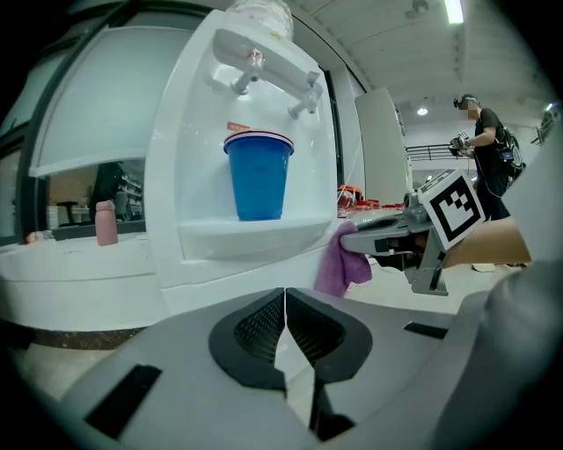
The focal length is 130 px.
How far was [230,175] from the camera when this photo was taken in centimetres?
14.9

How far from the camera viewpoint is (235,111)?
14.3cm

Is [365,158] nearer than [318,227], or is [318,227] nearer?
[318,227]

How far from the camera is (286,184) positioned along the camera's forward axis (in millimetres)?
207

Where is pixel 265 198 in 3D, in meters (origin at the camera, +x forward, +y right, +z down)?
(0.123, -0.017, -0.025)

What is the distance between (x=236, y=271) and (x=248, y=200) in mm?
75

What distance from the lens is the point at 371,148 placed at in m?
1.110

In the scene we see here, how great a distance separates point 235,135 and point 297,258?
17.1 centimetres

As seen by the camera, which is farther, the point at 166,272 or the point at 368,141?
the point at 368,141

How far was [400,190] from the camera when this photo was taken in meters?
0.962

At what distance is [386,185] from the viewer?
3.472 feet

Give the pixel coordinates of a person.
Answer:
(483, 132)

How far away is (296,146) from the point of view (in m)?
0.217

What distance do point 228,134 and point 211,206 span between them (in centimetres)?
9.4

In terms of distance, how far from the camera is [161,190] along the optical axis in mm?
87

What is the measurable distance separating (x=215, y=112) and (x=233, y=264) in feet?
0.613

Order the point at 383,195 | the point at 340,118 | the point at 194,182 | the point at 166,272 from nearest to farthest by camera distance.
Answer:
the point at 166,272 → the point at 194,182 → the point at 383,195 → the point at 340,118

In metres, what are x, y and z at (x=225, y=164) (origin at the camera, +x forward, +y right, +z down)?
(0.144, -0.069, -0.071)
